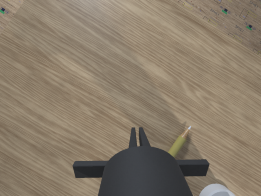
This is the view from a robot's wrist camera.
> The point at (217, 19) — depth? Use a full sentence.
From the viewpoint of this photo, the point at (217, 19) is 107.4cm away.
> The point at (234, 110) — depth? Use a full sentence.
From the viewpoint of this photo, the point at (234, 110) is 28.2cm away.
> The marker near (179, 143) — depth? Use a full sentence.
From the viewpoint of this photo, the marker near (179, 143) is 25.7cm away.
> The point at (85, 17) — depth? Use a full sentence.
From the viewpoint of this photo, the point at (85, 17) is 27.4cm away.
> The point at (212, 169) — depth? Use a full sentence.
From the viewpoint of this photo, the point at (212, 169) is 27.6cm away.
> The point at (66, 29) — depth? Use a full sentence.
From the viewpoint of this photo, the point at (66, 29) is 27.1cm away.
